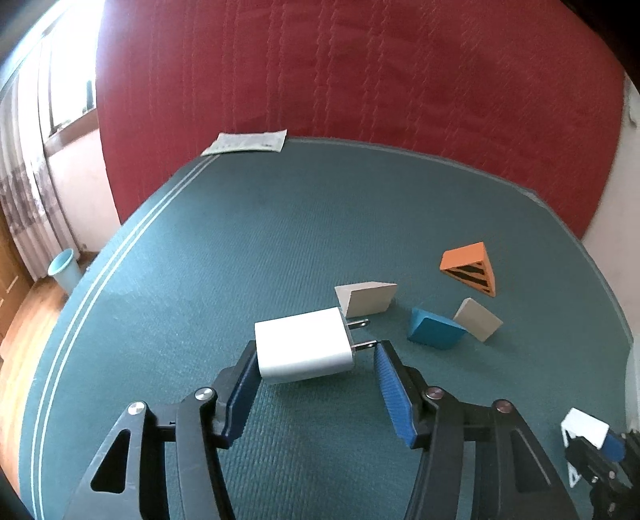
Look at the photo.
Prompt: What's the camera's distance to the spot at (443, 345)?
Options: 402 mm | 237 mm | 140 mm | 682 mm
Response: 140 mm

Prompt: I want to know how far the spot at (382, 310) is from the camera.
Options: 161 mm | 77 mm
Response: 161 mm

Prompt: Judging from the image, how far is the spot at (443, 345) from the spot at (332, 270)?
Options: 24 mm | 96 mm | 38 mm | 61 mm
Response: 96 mm

